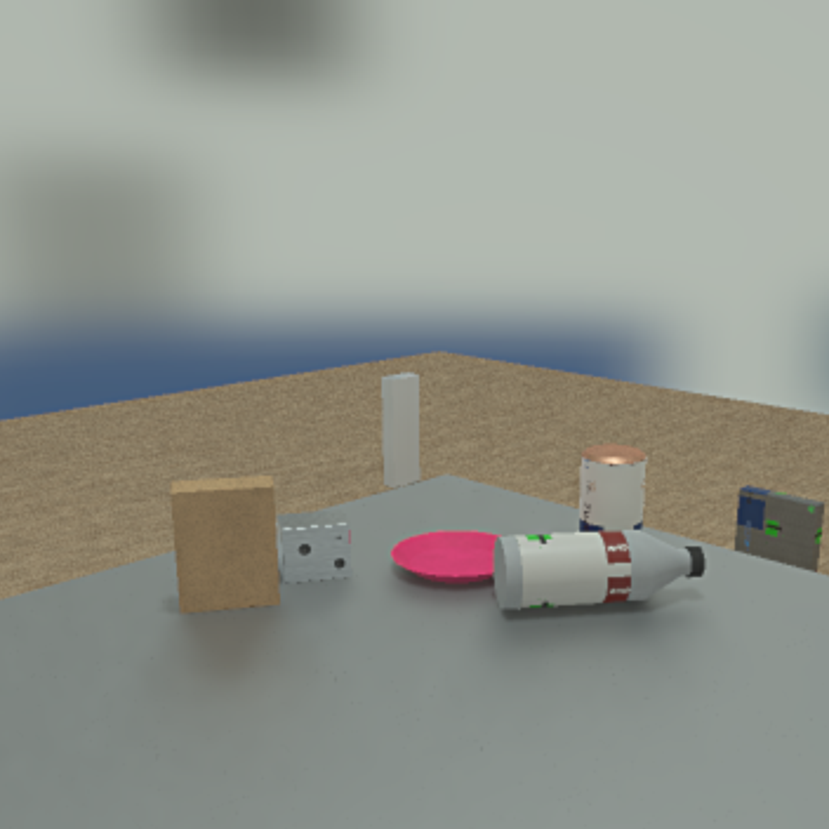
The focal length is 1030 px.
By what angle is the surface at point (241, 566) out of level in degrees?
~90°.

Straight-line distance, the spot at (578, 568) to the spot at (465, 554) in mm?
~190 millimetres.

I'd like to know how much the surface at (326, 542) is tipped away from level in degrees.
~90°.

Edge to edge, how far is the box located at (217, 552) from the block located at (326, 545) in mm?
~18 millimetres.

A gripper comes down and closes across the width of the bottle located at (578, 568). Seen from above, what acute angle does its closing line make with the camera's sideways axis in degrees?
~84°.

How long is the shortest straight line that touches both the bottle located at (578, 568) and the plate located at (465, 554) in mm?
~16 millimetres.

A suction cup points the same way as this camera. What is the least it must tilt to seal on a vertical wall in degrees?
~13°.

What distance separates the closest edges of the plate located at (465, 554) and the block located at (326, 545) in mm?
~42 millimetres.

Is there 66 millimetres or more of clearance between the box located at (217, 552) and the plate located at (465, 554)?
Yep.

